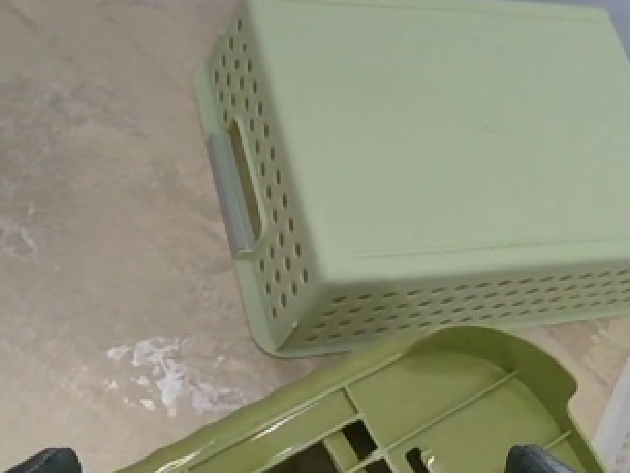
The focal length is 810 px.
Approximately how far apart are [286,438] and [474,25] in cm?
32.4

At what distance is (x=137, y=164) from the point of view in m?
0.487

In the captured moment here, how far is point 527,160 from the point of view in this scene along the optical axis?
468 millimetres

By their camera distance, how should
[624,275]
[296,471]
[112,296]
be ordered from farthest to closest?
[624,275] → [112,296] → [296,471]

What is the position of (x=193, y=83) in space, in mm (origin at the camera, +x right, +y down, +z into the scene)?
(-77, -96, 528)

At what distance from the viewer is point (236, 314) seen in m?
0.459

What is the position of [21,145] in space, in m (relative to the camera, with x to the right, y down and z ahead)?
(-0.167, -0.051, 0.469)

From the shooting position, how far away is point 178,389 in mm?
427

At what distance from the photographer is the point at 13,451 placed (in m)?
0.385

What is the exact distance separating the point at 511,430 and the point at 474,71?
0.253 meters

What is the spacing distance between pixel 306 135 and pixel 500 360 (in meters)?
0.171

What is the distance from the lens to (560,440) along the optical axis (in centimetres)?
31.2

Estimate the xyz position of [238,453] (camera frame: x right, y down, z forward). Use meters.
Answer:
(-0.026, 0.074, 0.270)

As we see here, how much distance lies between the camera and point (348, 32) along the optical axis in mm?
472

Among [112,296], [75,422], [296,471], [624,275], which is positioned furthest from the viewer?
[624,275]

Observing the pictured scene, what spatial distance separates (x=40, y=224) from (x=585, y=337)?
351 millimetres

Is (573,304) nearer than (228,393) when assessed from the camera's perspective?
No

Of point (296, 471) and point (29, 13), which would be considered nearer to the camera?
point (296, 471)

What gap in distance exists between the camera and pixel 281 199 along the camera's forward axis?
433 mm

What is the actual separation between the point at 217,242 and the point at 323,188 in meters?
0.092

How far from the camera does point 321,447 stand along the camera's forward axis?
0.922 ft

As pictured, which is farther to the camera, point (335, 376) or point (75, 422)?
point (75, 422)

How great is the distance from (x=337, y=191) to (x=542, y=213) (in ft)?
0.397
